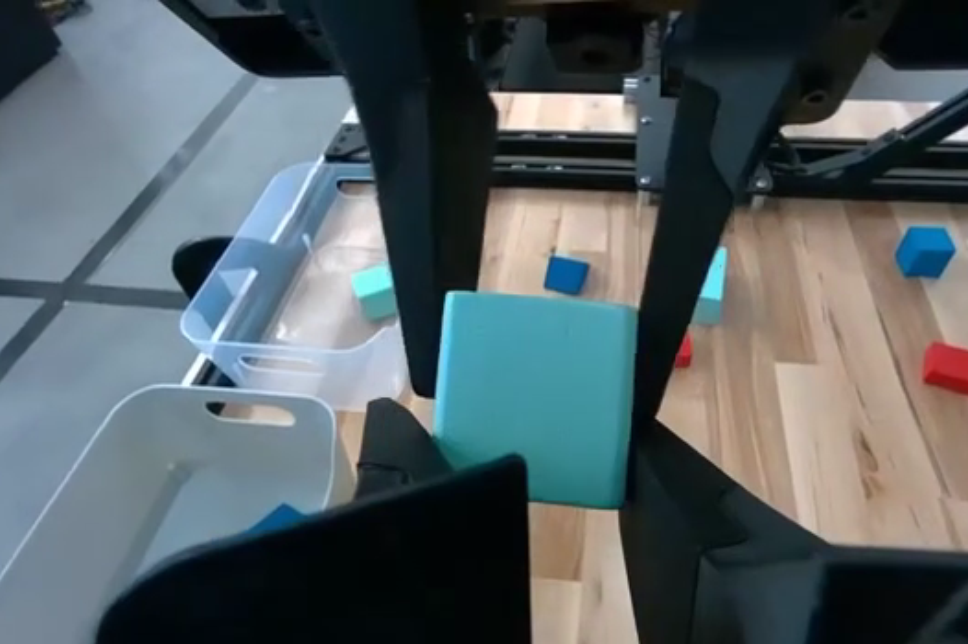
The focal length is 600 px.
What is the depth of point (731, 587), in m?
0.052
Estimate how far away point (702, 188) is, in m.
0.105
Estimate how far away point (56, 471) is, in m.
1.369
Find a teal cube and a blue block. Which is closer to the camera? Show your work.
Teal cube: at (372, 286), depth ≈ 47.1 cm
Blue block: at (536, 350), depth ≈ 9.2 cm
Compare the depths: 9.2 < 47.1
Closer: blue block
